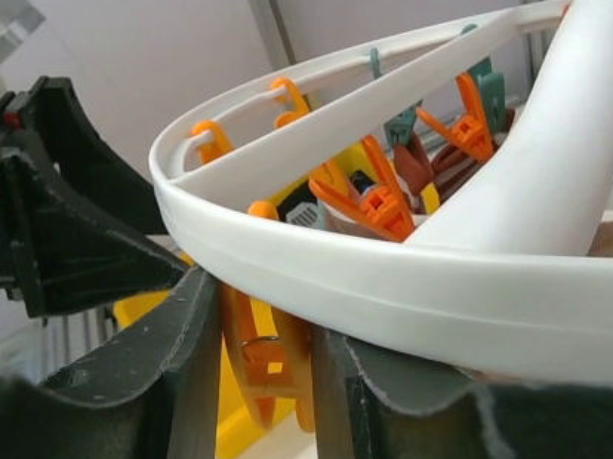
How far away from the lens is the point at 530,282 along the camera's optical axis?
0.084 m

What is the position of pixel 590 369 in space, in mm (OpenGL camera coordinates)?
(39, -19, -83)

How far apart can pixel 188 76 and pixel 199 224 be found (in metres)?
0.618

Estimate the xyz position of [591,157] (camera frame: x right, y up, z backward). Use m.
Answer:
(0.062, 0.016, -0.127)

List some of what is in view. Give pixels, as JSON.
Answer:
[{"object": "hanger", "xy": [477, 301]}]

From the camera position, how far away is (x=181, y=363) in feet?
0.268

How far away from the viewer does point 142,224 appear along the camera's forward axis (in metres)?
0.362

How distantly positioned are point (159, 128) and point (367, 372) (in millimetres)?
683

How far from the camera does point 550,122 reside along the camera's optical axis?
13.4 centimetres

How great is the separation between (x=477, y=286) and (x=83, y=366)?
57mm

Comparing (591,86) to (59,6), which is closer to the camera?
(591,86)

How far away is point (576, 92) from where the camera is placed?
14.0 centimetres

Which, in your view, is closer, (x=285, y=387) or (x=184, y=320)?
(x=184, y=320)

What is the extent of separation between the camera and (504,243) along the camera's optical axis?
4.09 inches

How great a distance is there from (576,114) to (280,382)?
0.300 ft

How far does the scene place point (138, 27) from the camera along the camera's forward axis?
2.102 ft

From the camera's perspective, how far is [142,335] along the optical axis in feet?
0.305

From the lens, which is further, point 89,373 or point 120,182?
point 120,182
